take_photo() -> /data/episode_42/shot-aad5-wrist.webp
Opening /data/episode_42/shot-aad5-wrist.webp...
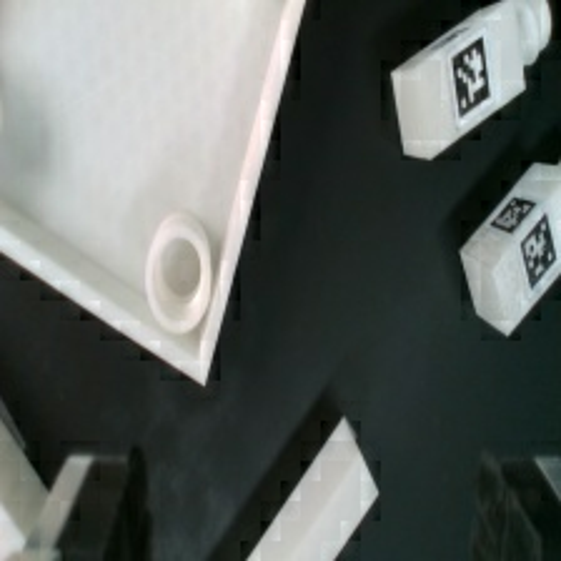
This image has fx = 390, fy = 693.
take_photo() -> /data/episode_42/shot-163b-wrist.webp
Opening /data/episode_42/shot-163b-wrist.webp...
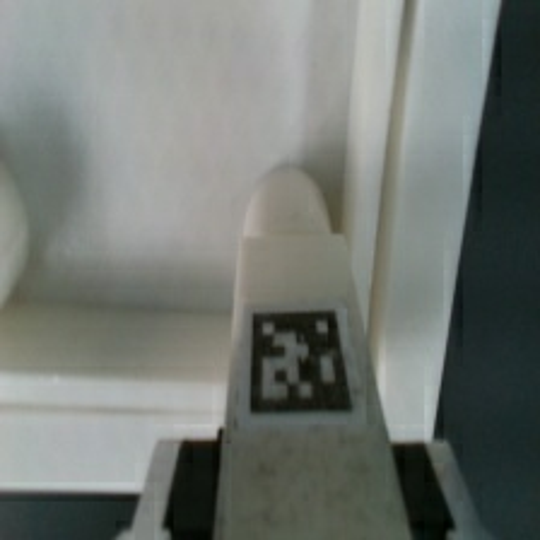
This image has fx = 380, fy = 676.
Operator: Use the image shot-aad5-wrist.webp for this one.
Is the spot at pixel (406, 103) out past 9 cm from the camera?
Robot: Yep.
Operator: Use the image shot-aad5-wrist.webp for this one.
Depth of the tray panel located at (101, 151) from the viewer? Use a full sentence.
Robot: The tray panel located at (101, 151) appears at a camera distance of 21.2 cm.
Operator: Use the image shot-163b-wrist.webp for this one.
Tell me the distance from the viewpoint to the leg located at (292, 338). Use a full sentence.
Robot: The leg located at (292, 338) has a depth from the camera of 7.8 cm.
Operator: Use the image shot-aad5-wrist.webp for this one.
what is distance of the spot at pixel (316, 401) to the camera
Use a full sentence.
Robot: The spot at pixel (316, 401) appears at a camera distance of 25.9 cm.
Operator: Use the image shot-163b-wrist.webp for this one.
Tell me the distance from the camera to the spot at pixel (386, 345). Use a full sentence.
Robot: The distance between the lens and the spot at pixel (386, 345) is 12.4 cm.
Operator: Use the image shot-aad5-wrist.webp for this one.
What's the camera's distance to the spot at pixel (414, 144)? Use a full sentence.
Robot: The spot at pixel (414, 144) has a depth from the camera of 23.5 cm.
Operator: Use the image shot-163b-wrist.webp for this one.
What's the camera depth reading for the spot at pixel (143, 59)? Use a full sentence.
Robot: Judging by eye, the spot at pixel (143, 59) is 12.8 cm from the camera.
